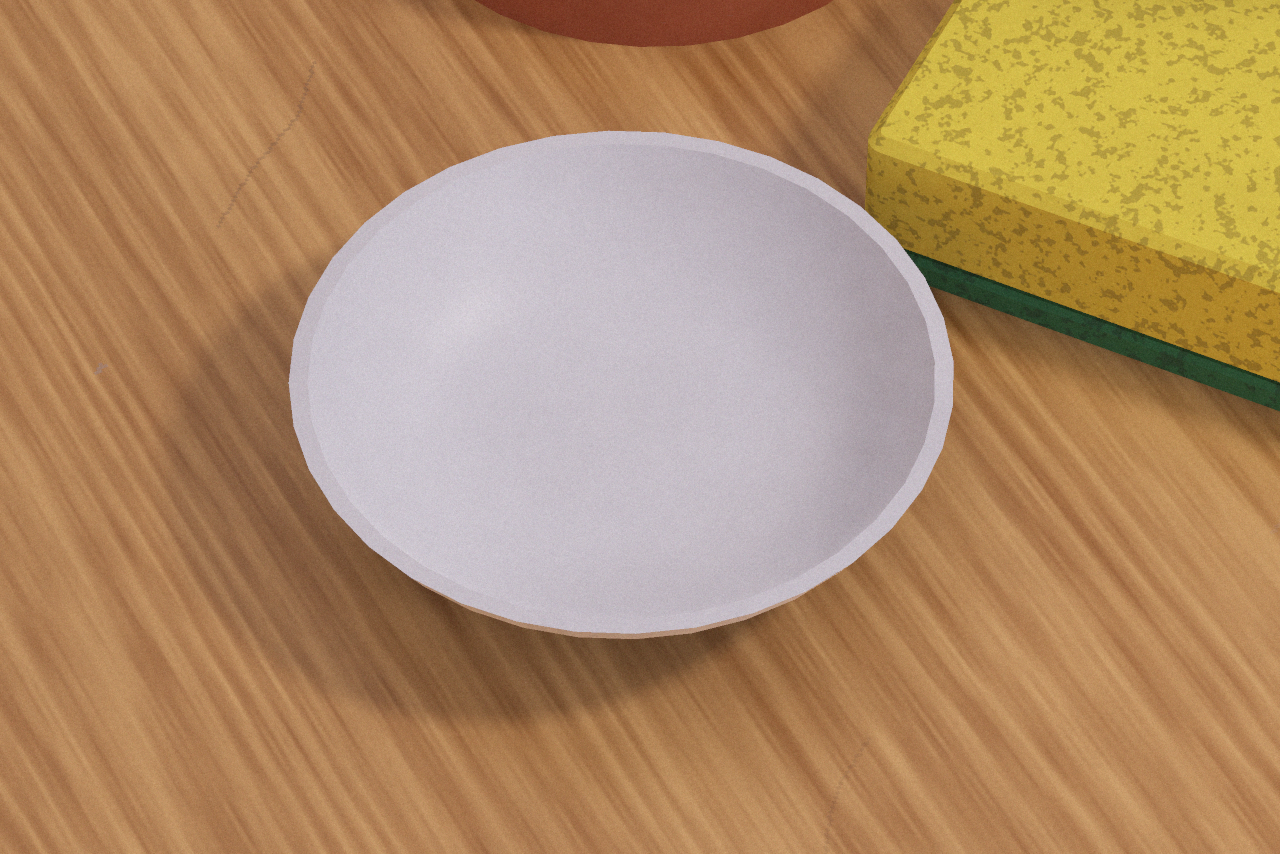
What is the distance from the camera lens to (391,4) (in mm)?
923

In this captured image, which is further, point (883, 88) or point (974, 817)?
point (883, 88)

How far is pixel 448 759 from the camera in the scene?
0.815 m

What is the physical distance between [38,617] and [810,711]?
12.5 cm

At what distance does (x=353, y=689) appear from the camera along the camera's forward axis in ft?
2.703

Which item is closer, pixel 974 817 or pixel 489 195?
pixel 974 817

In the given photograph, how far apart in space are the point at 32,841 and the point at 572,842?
8.4cm

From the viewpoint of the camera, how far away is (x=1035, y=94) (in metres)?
0.865

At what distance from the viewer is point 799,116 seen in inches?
35.63

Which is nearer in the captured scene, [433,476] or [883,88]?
[433,476]

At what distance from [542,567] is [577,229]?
66mm

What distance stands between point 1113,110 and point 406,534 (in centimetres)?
14.0

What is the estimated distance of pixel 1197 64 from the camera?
0.870 meters

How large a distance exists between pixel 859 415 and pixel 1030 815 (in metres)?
0.078

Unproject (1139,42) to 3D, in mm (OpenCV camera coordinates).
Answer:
(84, -65, 873)

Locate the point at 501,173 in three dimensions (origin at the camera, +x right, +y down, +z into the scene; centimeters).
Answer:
(-2.3, -4.2, 86.6)

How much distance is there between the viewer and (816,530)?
0.834 meters

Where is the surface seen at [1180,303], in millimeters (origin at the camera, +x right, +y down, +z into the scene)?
(89, -20, 852)

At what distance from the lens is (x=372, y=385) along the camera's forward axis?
2.786ft

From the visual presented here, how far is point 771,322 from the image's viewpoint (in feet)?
2.836

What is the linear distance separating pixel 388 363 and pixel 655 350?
4.5 cm
